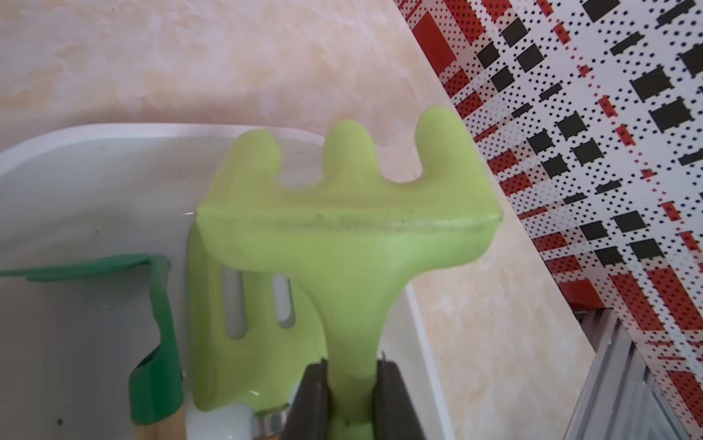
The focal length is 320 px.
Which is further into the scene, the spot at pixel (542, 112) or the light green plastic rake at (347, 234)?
the spot at pixel (542, 112)

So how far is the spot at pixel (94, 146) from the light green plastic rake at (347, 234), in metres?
0.103 metres

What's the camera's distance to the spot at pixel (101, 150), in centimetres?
11.5 centimetres

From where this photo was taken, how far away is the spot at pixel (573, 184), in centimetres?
35.2 centimetres

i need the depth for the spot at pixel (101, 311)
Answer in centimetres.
14.7 centimetres

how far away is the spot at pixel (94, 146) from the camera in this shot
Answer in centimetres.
11.1 centimetres

